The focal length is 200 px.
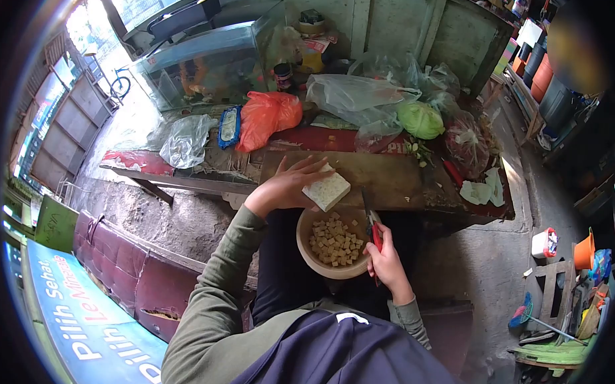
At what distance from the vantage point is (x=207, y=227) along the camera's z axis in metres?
1.21

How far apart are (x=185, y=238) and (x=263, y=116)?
3.662 ft

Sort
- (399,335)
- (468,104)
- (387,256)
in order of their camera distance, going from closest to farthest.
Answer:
(399,335) < (387,256) < (468,104)

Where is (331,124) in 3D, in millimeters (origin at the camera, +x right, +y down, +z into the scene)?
(74, -211, 606)

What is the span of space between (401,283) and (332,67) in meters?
0.81

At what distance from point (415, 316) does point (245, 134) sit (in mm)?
613

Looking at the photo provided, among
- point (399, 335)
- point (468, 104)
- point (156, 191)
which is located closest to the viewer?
point (399, 335)

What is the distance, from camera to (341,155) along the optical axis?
52.7 cm

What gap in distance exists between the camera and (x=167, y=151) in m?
0.60

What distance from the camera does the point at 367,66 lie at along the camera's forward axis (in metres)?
0.66

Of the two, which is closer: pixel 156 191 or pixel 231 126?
pixel 231 126

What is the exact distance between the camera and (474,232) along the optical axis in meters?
1.04

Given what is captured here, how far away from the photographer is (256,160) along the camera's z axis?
56.8 centimetres

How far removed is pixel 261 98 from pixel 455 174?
1.996 feet

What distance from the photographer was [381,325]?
0.24 m

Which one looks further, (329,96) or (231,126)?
(231,126)

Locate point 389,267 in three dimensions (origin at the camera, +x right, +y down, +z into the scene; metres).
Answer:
(0.156, 0.144, 0.349)

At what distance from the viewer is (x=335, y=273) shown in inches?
18.27

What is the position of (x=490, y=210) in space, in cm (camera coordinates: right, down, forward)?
(59.3, 5.4, 46.0)

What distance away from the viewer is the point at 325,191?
0.45 m

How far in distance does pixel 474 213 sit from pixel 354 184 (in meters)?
0.41

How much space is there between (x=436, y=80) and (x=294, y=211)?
25.04 inches

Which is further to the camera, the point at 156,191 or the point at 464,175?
the point at 156,191
